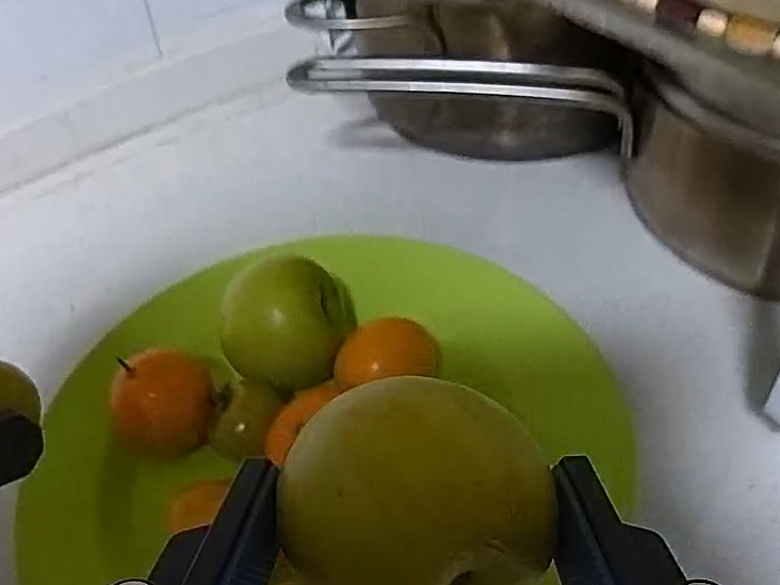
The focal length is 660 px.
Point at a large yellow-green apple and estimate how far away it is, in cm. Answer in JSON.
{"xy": [417, 510], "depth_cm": 9.8}
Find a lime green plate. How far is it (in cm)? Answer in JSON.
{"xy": [545, 329], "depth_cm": 24.4}
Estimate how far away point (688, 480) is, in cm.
21.3
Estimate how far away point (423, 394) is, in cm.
11.2
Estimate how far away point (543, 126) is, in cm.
34.1
